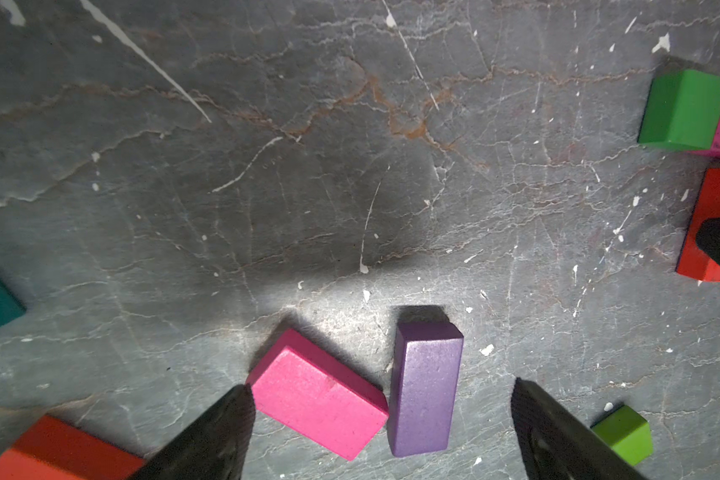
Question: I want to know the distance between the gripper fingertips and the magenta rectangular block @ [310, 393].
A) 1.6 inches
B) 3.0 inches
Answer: A

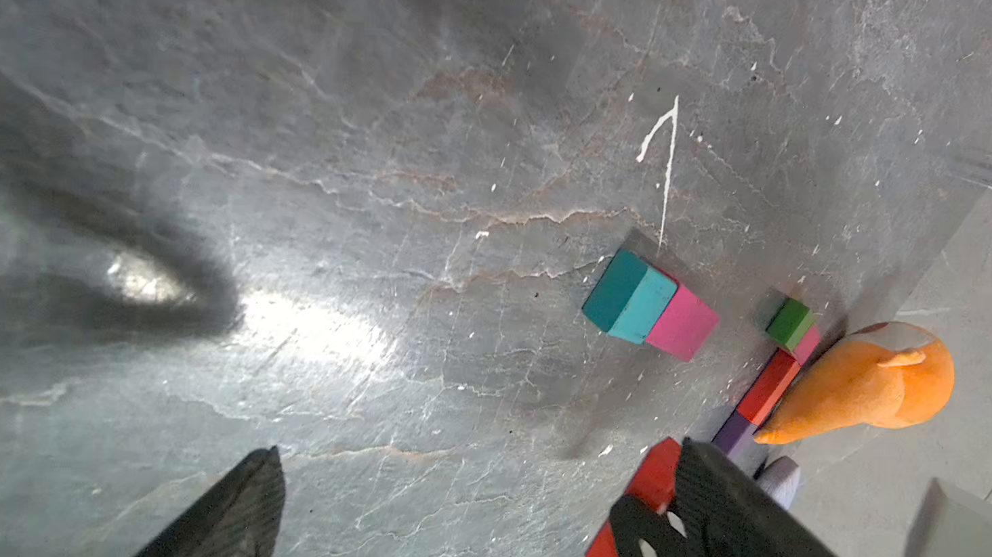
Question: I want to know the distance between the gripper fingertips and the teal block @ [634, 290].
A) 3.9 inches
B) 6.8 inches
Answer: A

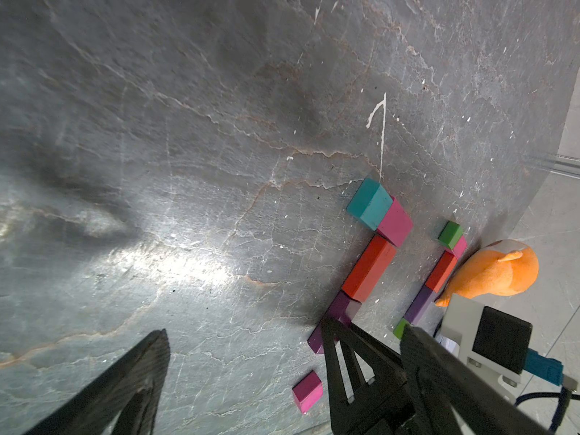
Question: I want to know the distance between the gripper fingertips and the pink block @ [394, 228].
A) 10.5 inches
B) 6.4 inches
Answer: B

